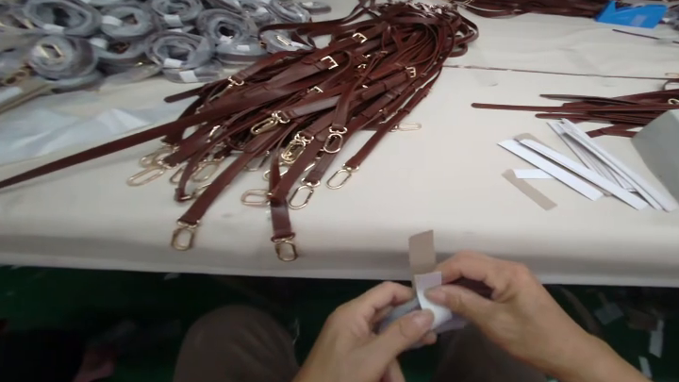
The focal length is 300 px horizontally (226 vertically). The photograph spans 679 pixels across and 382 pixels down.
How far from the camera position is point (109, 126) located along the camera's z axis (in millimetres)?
539

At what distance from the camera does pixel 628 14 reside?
722 mm

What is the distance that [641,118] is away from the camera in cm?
44.5

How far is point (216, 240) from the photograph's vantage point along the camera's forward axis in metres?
0.452

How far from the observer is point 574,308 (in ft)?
3.164

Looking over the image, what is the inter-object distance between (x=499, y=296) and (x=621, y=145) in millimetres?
438

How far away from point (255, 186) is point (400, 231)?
203mm

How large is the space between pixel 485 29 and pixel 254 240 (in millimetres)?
994

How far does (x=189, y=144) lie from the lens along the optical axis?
50.7 cm

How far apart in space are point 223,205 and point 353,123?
226 mm

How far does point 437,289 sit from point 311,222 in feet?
0.631

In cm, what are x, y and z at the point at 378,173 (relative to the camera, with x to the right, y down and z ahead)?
(5.5, -3.2, 44.5)

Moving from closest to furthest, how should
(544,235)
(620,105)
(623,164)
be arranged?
(544,235) → (623,164) → (620,105)

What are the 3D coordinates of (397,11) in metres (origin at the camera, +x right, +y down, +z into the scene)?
(0.163, -0.749, 0.809)

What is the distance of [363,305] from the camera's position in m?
0.291

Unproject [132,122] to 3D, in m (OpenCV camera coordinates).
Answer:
(-0.312, -0.149, 0.545)

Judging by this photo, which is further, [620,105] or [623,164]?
[620,105]

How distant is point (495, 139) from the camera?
46.2 cm

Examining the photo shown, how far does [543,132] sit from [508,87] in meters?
0.189

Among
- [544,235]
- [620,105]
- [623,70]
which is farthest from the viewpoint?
[623,70]

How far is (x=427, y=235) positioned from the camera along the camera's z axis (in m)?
0.274

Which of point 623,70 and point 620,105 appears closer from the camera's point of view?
point 620,105
